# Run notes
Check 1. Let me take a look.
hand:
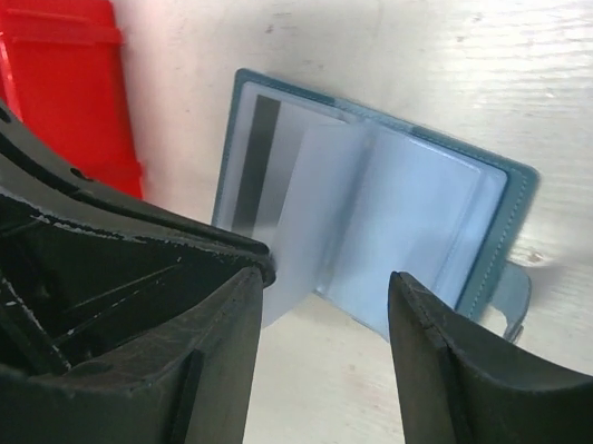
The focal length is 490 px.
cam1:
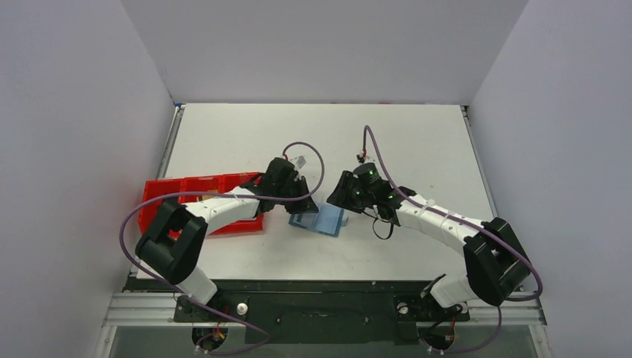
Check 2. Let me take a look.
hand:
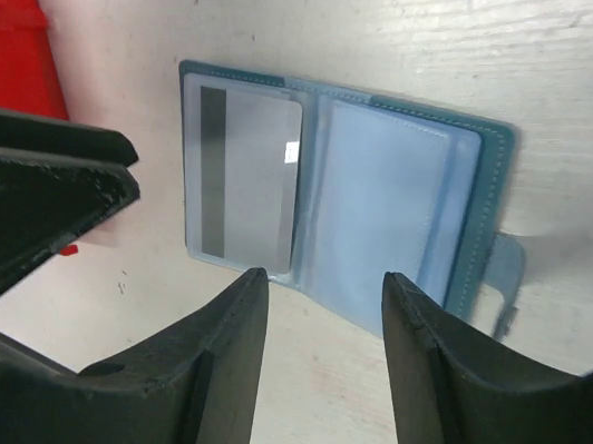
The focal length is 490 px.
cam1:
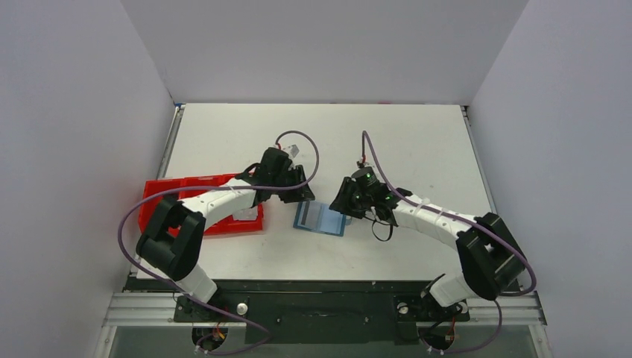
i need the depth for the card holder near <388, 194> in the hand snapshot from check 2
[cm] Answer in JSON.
{"estimate_cm": 20.0}
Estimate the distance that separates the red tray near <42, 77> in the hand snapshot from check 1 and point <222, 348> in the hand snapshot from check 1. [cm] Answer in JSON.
{"estimate_cm": 26.3}
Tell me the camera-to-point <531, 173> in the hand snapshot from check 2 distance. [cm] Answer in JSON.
{"estimate_cm": 16.6}
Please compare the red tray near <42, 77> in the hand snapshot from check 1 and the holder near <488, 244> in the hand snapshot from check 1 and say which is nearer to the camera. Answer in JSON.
{"estimate": "holder"}
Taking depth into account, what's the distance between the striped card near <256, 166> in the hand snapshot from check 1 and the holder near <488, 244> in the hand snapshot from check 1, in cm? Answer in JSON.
{"estimate_cm": 13.0}
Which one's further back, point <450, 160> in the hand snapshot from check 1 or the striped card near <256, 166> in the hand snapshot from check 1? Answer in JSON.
{"estimate": "striped card near <256, 166> in the hand snapshot from check 1"}
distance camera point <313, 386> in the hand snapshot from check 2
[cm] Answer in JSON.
{"estimate_cm": 26.7}
